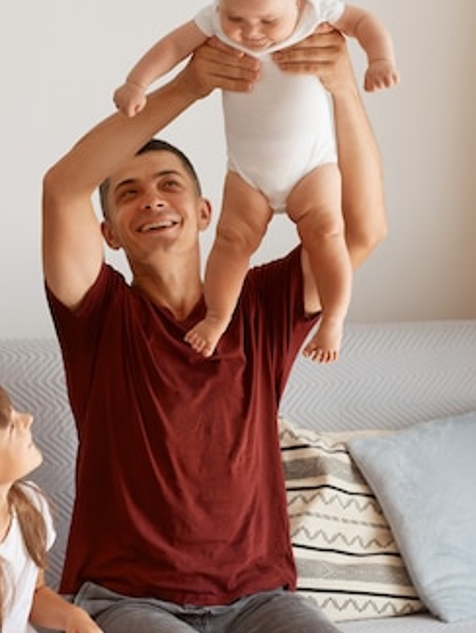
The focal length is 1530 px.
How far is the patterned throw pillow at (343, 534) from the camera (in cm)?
255.3
